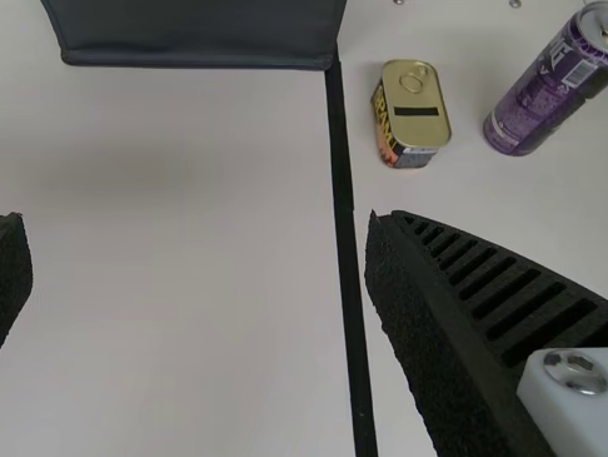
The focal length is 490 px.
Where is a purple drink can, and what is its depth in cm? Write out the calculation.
Location: (589, 51)
Opposite edges: (539, 55), (585, 101)
Span in the image = √((585 − 539)² + (101 − 55)²) = 65 px
True span ≈ 5.1 cm
Depth = focal length × true span ÷ span in the image = 490 × 5.1 ÷ 65 = 38.4 cm
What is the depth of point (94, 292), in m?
0.435
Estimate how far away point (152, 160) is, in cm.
49.0
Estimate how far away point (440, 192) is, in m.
0.480
